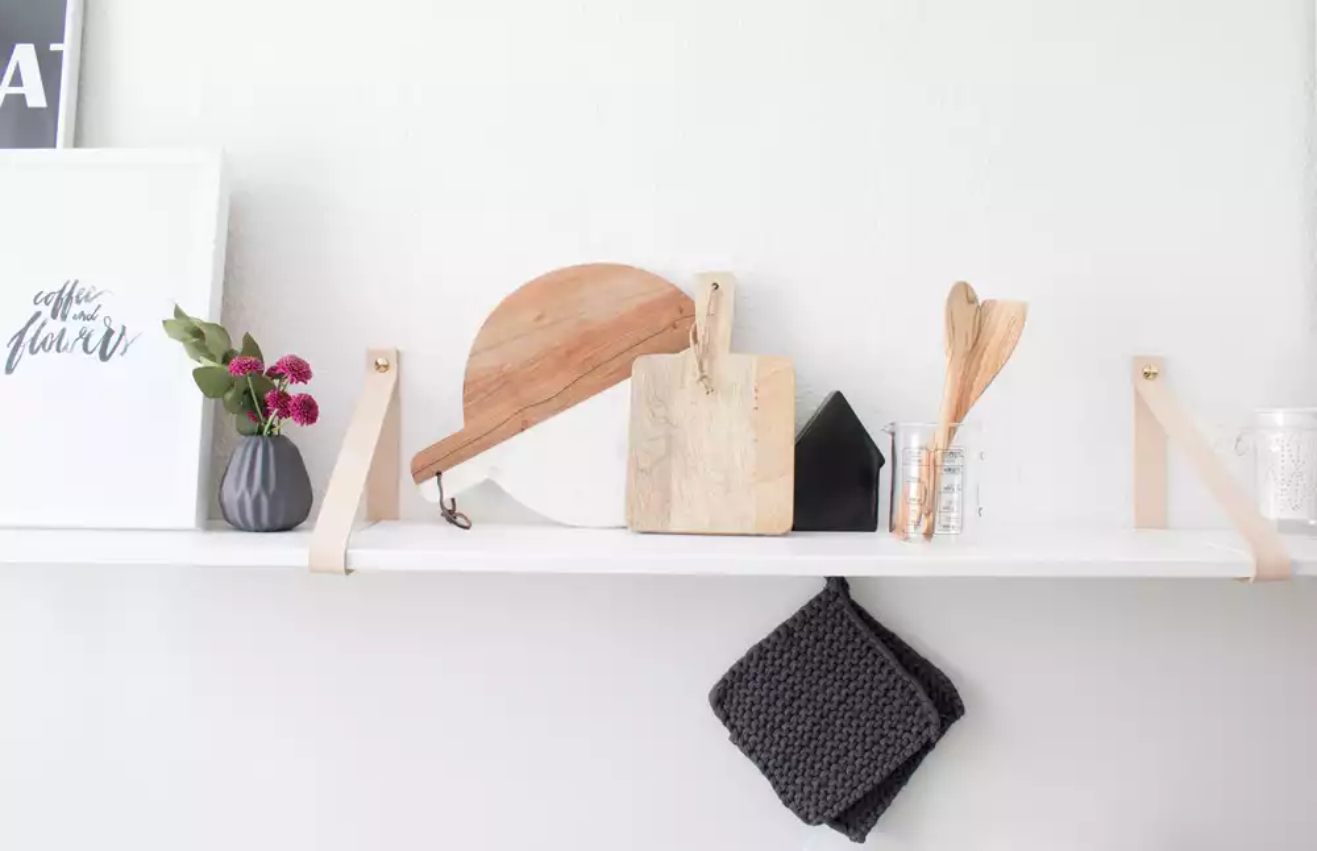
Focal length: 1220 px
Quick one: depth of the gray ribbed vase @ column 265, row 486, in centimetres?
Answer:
~138.2 centimetres.
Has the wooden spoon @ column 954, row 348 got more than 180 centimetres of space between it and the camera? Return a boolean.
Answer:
False
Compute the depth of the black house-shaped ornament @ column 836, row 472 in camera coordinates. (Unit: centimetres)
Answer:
~144.5 centimetres.
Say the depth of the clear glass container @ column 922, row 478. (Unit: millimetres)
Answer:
~1378 millimetres.
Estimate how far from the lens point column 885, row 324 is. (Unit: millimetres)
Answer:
~1515 millimetres.
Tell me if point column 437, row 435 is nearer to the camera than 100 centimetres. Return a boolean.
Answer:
False
